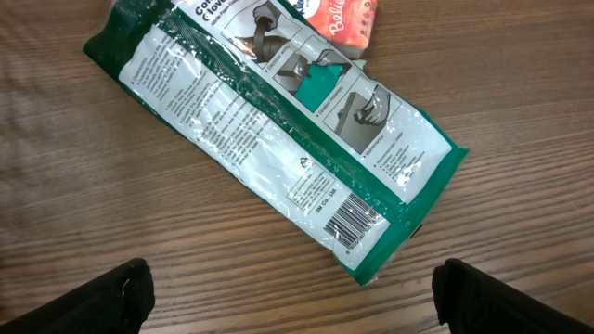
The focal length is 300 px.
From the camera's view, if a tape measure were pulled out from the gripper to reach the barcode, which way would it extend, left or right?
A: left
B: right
B

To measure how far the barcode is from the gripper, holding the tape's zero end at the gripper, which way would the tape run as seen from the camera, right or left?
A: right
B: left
A

